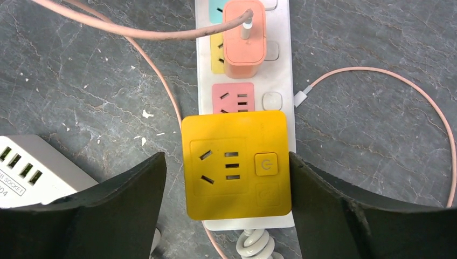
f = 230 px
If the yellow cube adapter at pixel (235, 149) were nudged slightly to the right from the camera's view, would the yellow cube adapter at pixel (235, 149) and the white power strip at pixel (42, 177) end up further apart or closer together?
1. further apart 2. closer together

1.

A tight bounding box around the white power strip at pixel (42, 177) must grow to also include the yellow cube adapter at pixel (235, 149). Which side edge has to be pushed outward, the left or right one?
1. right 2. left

1.

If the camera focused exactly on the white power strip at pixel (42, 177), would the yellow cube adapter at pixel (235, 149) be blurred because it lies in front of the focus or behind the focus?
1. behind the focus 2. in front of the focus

2.

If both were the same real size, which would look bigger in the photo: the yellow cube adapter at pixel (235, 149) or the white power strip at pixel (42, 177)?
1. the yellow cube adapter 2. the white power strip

1.

